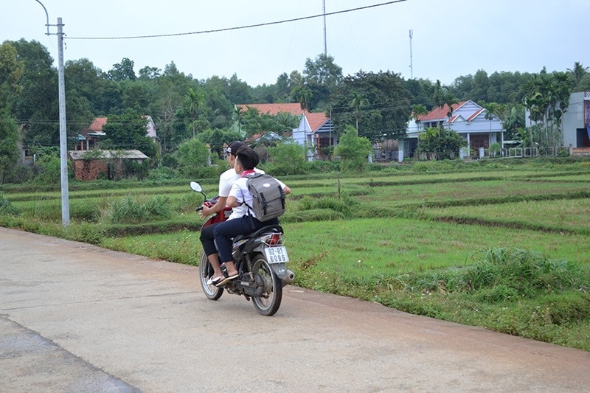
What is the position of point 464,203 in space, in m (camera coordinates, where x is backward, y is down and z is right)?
(-26.67, 0.28, 6.45)

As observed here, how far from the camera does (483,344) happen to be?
6.15 meters

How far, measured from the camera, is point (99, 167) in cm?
5309

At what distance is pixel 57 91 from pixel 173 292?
168 ft

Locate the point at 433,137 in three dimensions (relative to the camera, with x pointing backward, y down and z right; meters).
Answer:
(-69.50, -5.86, 13.73)

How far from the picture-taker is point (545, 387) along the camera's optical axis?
4.78 m

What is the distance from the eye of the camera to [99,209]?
2389cm

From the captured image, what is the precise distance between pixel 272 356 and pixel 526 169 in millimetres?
50280

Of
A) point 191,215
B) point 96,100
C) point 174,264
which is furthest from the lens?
point 96,100

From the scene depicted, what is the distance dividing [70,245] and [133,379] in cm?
1092

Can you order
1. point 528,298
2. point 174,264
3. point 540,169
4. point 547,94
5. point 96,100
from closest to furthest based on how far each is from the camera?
point 528,298, point 174,264, point 540,169, point 547,94, point 96,100

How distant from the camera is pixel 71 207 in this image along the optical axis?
25.2 m

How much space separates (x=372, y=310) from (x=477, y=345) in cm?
202

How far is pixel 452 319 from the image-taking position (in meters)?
7.51

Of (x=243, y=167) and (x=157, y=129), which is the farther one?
(x=157, y=129)

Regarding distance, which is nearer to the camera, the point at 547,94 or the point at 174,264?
the point at 174,264

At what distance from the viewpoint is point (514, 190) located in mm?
32094

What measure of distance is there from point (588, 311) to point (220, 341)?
4.32m

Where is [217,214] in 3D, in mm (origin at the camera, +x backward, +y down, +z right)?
(-8156, 215, -898)

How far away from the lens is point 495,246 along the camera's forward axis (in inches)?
574

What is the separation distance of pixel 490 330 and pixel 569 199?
22.6 meters

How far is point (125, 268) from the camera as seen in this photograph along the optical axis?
11359 millimetres

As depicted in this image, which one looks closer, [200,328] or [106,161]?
[200,328]
